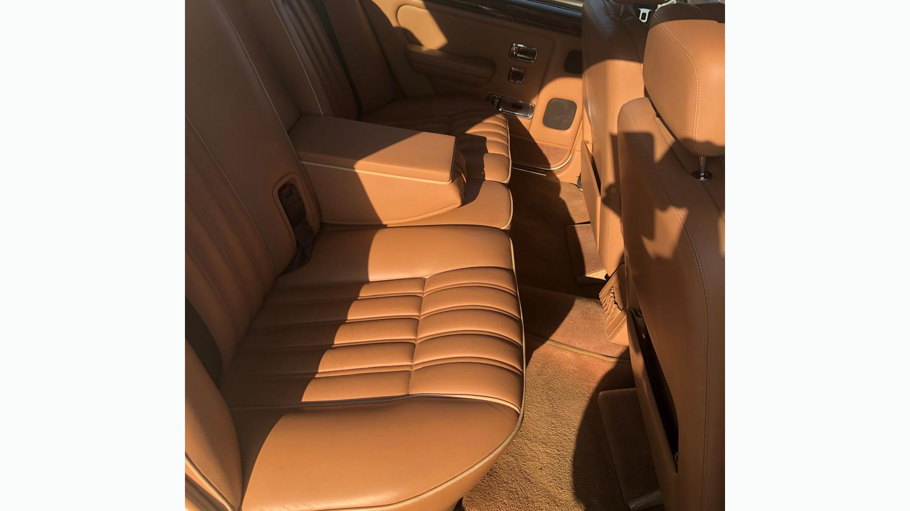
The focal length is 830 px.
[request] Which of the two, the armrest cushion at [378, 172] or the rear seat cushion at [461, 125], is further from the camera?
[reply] the rear seat cushion
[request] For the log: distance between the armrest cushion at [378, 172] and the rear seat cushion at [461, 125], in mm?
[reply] 611 millimetres
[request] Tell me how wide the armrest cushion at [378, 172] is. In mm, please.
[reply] 240 millimetres
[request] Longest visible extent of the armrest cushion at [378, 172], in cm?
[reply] 40.4 centimetres
